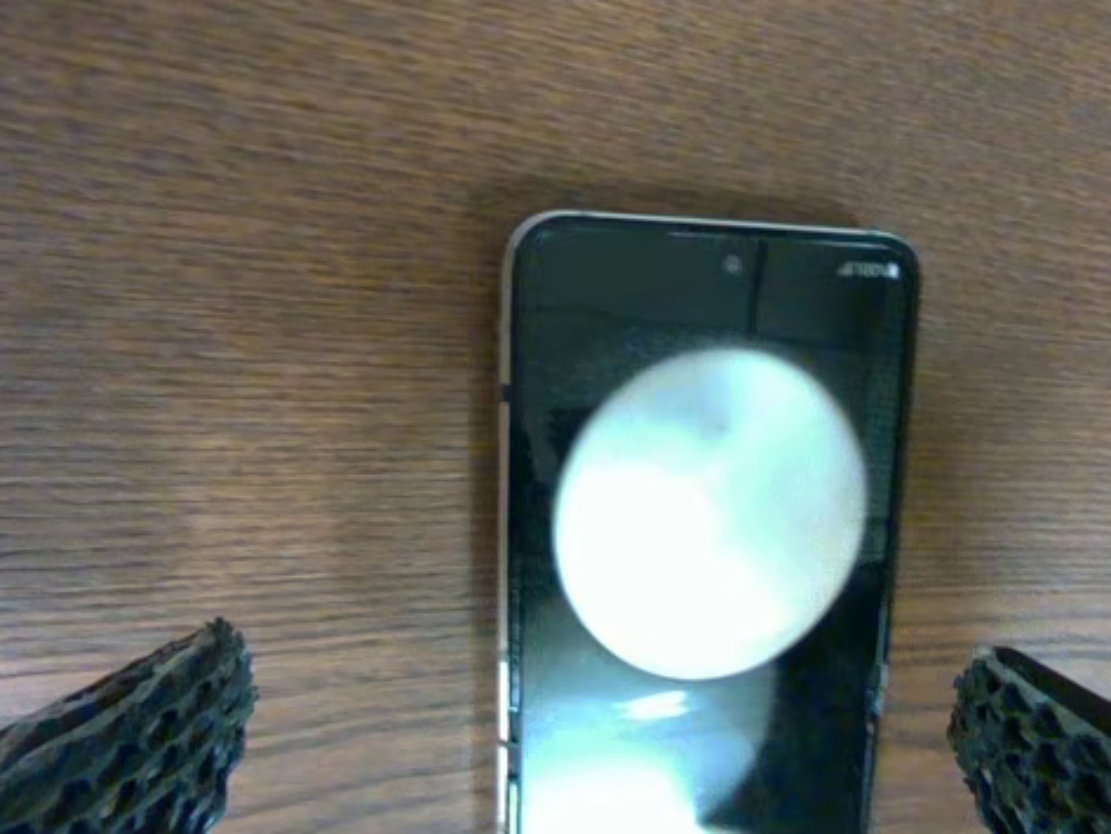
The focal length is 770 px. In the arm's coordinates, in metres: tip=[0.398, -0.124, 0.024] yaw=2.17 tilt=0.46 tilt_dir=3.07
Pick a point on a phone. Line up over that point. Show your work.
Phone: pixel (647, 752)
Going straight down, the gripper lands at: (560, 606)
Offset right in the picture ~ 0.015 m
Offset up in the picture ~ -0.029 m
Picture right, in the arm's axes = (cos(yaw), sin(yaw)) = (cos(2.17), sin(2.17)) = (-0.564, 0.826)
Picture up, in the arm's axes = (-sin(yaw), cos(yaw)) = (-0.826, -0.564)
Move = offset right * picture right + offset up * picture up = 0.015 * (-0.564, 0.826) + (-0.029) * (-0.826, -0.564) = (0.015, 0.029) m
Target = tip + move = (0.398, -0.124) + (0.015, 0.029) = (0.413, -0.095) m
Length of the move = sqrt(0.015**2 + 0.029**2) = 0.033 m
Lined up before the move (within 0.02 m)? 0.033 >= 0.02, so no
